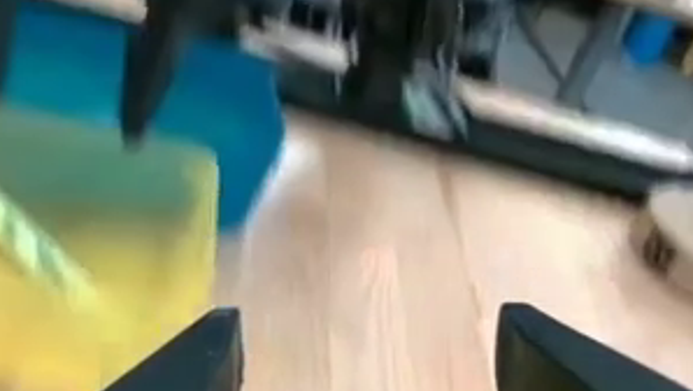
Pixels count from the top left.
Input: Based on this photo, what's the distance between the spot at 161,168 and the spot at 208,347? Measure in centimetres.
Output: Roughly 30.6 centimeters.
Input: How far does the camera sit from the spot at 403,336? Measure in centimetres.
Output: Roughly 42.0 centimeters.
Input: Please determine whether the spot at 531,33 is closer to the camera than the spot at 66,340. (yes/no)
Output: No.
Input: How far does the spot at 45,347 lie from the point of view of this shot? Measure in centimetres.
Output: Roughly 29.5 centimeters.
